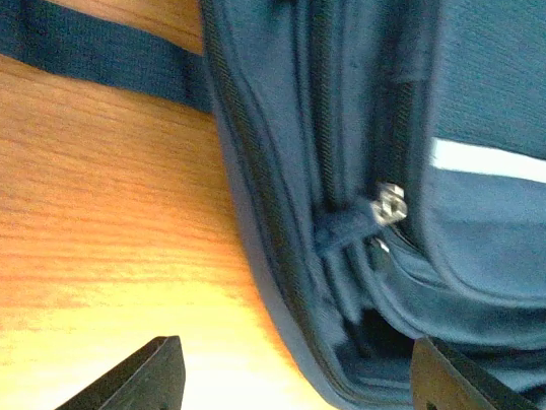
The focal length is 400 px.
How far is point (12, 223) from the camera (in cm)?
13.2
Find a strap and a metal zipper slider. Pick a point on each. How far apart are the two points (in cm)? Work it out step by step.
Strap: pixel (75, 55), depth ≈ 14.1 cm
Metal zipper slider: pixel (390, 205), depth ≈ 14.6 cm
Gap in the image plane ≈ 12.6 cm
Depth gap = 14.6 - 14.1 = 0.5 cm
Total distance = √(gap in the image plane² + depth gap²) = √(12.6² + 0.5²) = 12.6 cm
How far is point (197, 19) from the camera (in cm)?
16.7
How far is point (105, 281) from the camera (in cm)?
14.8
